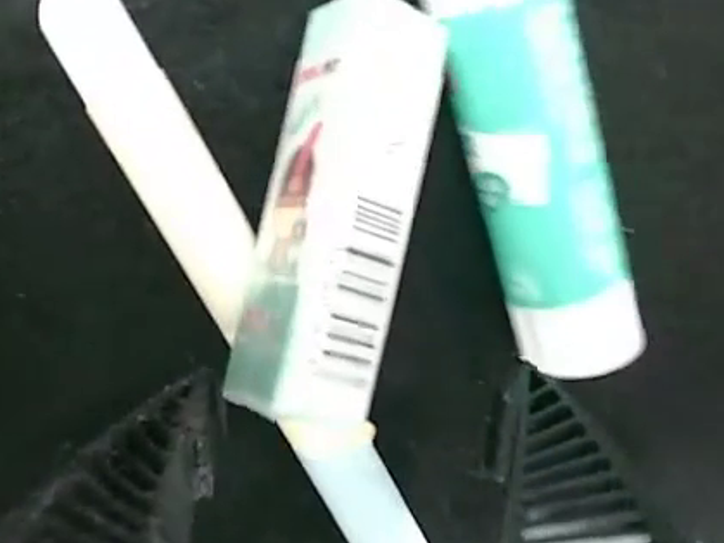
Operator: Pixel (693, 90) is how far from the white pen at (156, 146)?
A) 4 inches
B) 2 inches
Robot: A) 4 inches
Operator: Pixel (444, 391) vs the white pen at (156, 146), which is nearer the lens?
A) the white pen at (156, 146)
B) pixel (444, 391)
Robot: A) the white pen at (156, 146)
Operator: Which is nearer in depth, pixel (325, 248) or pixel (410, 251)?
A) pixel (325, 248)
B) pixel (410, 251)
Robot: A) pixel (325, 248)
